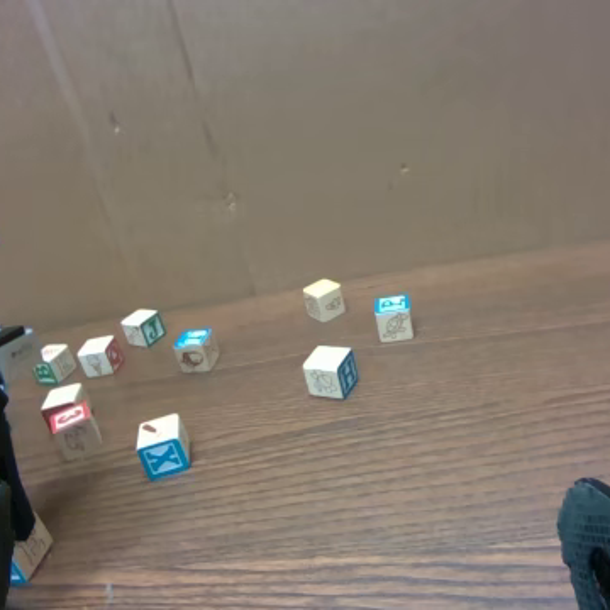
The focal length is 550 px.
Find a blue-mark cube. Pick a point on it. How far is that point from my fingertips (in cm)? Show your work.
Where the fingertips would meet: at (297, 504), depth ≈ 9.5 cm
Blue-mark cube: at (161, 432), depth ≈ 39.7 cm
Ahead = object depth − fingertip depth = 39.7 − 9.5 = 30.2 cm
Right of the fingertips ≈ -9.9 cm
Down from the fingertips ≈ 5.9 cm
Total distance = √(ahead² + right² + down²) = √(30.2² + (-9.9)² + 5.9²) = 32.3 cm
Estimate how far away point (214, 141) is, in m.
0.585
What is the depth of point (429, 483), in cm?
33.5
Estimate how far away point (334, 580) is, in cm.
29.2
